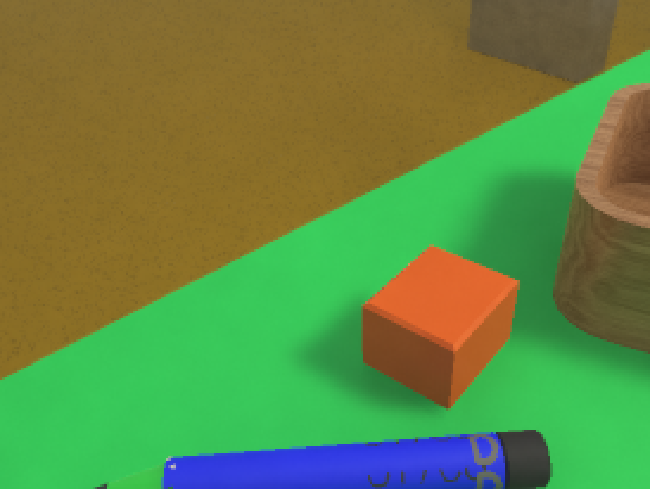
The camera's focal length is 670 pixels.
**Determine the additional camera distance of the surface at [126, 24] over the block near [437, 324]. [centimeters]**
approx. 234.5cm

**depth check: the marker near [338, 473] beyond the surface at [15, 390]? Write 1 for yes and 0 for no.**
0

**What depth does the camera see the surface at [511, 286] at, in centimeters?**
approx. 21.0cm

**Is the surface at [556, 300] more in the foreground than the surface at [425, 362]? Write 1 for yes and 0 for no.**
0

